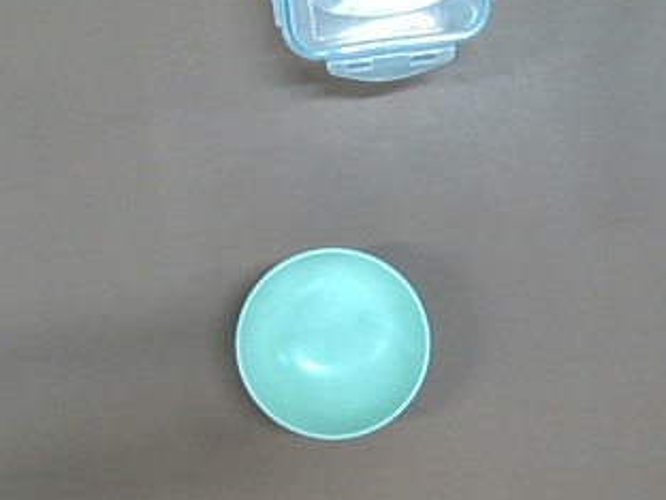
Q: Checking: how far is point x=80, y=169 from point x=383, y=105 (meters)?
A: Around 0.227 meters, point to point.
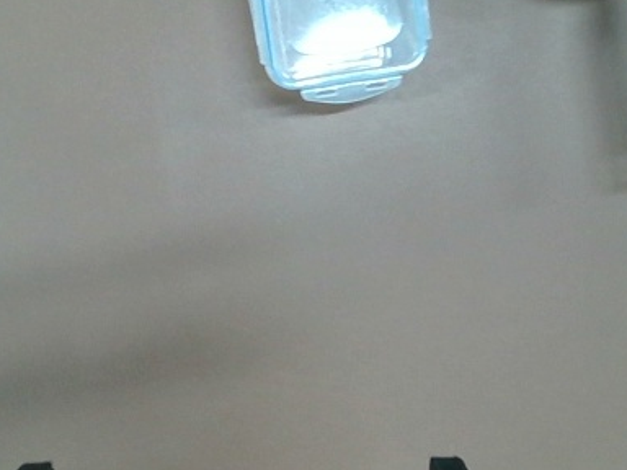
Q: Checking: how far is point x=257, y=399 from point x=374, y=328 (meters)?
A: Around 0.134 meters, point to point.
